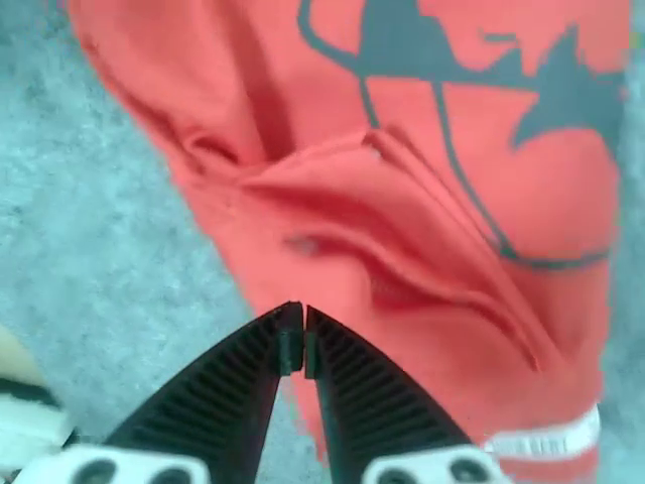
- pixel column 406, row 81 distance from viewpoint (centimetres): 12.8
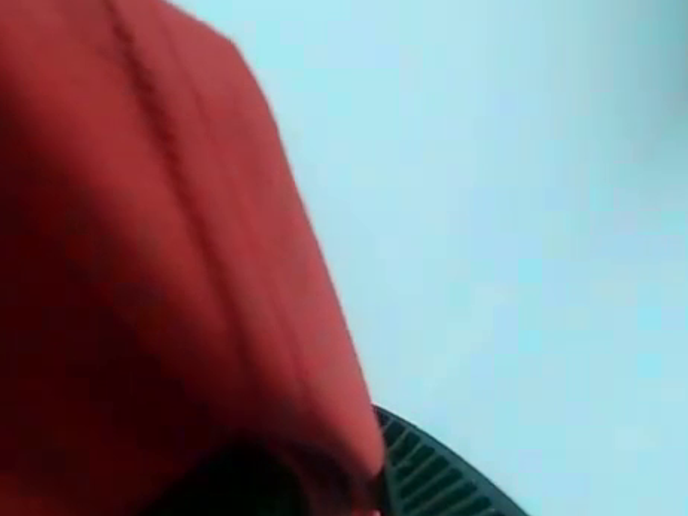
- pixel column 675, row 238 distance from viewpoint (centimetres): 65.0
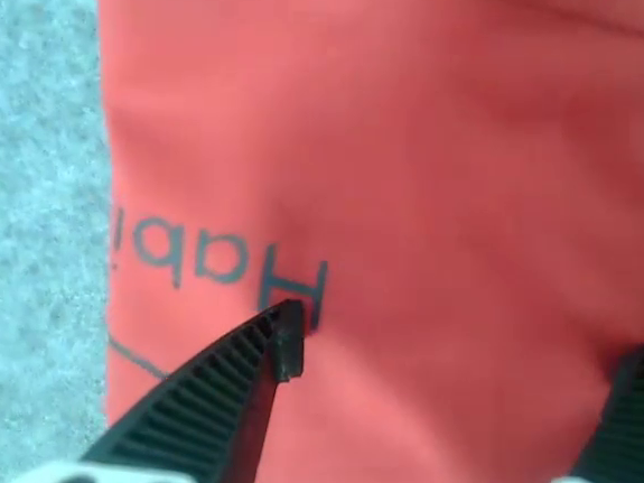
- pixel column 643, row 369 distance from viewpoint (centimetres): 10.0
